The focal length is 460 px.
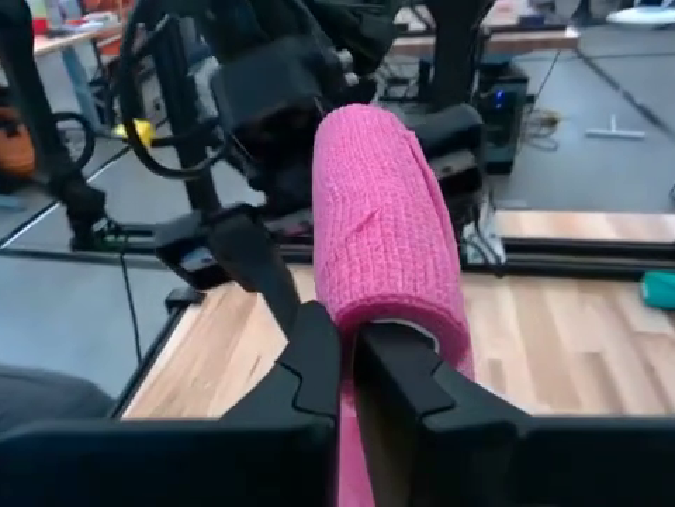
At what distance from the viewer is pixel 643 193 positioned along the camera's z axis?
2.439 m

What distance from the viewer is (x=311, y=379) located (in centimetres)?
6.7

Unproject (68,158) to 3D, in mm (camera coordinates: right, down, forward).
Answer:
(-440, -155, 700)

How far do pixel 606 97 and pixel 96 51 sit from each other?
4.042 metres

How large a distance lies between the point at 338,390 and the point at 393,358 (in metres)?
0.014

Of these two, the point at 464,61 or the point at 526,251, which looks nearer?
the point at 464,61

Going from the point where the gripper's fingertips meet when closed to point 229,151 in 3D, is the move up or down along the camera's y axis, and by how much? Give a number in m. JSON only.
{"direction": "up", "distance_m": 0.070}

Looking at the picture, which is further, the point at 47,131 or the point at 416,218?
the point at 47,131

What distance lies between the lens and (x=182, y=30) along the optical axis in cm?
56.3

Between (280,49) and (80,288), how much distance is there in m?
2.139

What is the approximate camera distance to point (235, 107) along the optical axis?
8.10 inches

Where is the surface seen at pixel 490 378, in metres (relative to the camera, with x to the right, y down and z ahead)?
(0.171, 0.141, 0.527)

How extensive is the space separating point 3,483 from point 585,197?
108.41 inches

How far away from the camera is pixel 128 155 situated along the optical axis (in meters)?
3.269

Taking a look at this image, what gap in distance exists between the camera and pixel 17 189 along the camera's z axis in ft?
9.313

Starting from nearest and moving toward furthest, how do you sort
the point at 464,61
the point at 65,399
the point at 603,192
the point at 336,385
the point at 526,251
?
the point at 336,385 → the point at 464,61 → the point at 65,399 → the point at 526,251 → the point at 603,192

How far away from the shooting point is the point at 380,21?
12.05 inches

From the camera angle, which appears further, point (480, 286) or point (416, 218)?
point (480, 286)

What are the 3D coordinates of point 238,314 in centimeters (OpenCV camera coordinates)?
(-14.1, 8.6, 63.0)

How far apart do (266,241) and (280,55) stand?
8.8 centimetres

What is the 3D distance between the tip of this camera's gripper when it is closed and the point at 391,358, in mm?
35

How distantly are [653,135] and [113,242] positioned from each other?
3.335 meters

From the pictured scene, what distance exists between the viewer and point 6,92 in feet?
8.815

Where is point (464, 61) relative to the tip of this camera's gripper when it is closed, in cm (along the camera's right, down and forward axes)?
(14.3, -23.7, 41.7)

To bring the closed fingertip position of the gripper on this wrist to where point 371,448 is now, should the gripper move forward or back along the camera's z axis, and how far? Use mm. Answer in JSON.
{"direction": "back", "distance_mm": 29}

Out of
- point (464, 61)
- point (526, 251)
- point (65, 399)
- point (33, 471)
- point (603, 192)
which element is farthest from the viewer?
point (603, 192)

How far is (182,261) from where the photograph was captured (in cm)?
25.5
